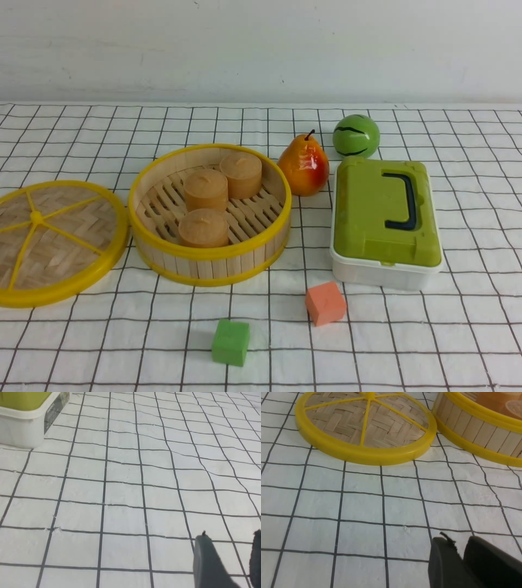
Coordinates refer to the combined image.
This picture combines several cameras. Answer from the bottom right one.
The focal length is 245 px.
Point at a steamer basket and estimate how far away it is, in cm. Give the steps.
Location: (482, 435)
Endpoints: (473, 453), (496, 412)
Apparent span = √((496 − 473)² + (453 − 412)²) = 47 px
Physical span ≈ 6.4 cm
Depth = focal length × physical span ÷ apparent span = 245 × 6.4 ÷ 47 = 33.4 cm
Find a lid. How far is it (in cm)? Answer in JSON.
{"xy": [365, 424], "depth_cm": 34.5}
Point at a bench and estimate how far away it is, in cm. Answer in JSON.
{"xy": [360, 506], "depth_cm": 27.2}
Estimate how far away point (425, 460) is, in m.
0.347
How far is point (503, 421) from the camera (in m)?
0.330
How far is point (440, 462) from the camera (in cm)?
34.9
